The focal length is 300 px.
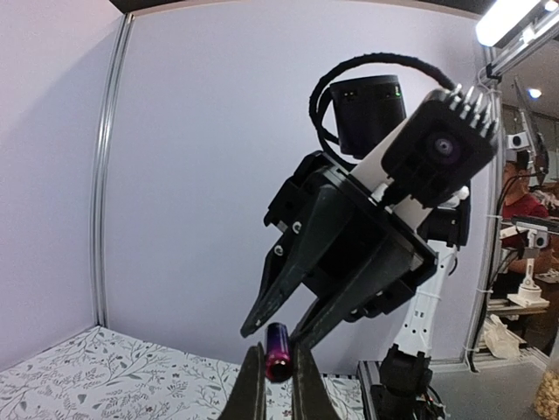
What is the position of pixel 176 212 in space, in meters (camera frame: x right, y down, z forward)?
(-0.250, 0.015, 0.713)

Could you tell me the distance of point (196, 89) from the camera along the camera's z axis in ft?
2.309

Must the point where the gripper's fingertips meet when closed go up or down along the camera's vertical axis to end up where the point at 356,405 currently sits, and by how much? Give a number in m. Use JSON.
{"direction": "down", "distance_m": 0.334}

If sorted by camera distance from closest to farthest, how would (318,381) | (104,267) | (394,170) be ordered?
(318,381) → (394,170) → (104,267)

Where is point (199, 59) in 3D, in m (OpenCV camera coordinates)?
(-0.205, -0.384, 0.702)

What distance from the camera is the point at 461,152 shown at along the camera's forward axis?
9.6 cm

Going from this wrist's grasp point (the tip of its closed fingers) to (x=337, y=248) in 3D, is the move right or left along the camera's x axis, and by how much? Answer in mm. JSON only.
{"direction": "right", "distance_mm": 32}

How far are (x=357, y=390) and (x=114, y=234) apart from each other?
72.5 centimetres

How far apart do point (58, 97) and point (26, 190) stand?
0.234 m

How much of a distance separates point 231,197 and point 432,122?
0.617 m

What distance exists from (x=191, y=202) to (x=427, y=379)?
0.628 m

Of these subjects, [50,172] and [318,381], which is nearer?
[318,381]

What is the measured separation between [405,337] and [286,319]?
313 millimetres

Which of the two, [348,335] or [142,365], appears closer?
[142,365]

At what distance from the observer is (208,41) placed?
2.292 feet

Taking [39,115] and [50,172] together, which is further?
[50,172]

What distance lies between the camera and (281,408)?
471 millimetres

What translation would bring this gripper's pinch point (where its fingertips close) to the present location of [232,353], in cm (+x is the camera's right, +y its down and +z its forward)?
(-11.5, 32.3, 60.1)

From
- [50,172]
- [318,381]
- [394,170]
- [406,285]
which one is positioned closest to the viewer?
[318,381]

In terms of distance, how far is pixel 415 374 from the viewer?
1.267 feet

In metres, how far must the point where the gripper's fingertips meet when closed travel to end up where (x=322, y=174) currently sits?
0.092

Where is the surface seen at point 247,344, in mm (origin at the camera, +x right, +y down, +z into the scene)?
(-75, 346, 692)

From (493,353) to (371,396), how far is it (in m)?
0.422

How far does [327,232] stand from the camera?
13.4 cm

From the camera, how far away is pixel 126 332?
745mm

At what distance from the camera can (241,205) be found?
0.689 m

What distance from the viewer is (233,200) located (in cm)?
69.1
